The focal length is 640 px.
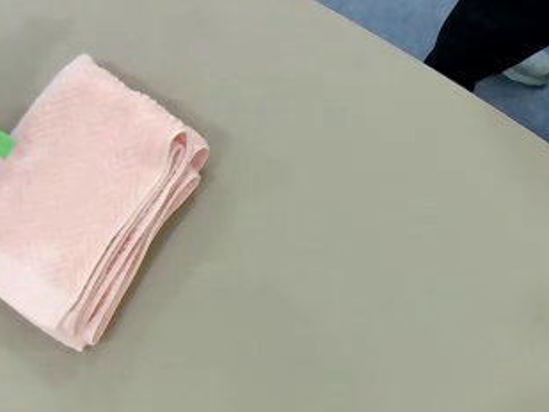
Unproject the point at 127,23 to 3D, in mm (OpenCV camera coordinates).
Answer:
(-182, -223, 754)

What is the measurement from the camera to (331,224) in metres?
0.674

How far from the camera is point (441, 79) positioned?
2.350 ft

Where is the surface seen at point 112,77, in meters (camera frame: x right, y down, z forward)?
(-0.175, -0.140, 0.674)

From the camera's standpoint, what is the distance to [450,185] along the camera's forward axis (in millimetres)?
682

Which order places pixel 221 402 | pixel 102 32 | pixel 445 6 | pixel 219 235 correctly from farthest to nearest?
pixel 445 6 > pixel 102 32 > pixel 219 235 > pixel 221 402

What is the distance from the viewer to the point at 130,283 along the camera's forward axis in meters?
0.665

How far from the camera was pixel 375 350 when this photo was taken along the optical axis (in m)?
0.636

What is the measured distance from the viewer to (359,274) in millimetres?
659

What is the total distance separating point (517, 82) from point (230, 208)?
1.294 metres

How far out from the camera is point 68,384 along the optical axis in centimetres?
63.9

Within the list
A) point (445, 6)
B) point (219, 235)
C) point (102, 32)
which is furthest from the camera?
point (445, 6)

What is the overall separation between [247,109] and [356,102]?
0.121 meters

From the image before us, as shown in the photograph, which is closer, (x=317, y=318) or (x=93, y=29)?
(x=317, y=318)

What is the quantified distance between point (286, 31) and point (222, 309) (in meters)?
0.331

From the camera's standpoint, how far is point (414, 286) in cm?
65.2

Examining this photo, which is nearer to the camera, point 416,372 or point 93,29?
point 416,372

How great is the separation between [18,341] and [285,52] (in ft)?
1.439

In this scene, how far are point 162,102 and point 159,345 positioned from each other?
0.889ft

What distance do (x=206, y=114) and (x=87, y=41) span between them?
0.185 m

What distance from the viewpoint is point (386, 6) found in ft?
5.749

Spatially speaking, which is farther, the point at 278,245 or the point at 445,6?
the point at 445,6

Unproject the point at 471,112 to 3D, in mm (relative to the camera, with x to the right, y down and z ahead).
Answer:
(221, -110, 705)
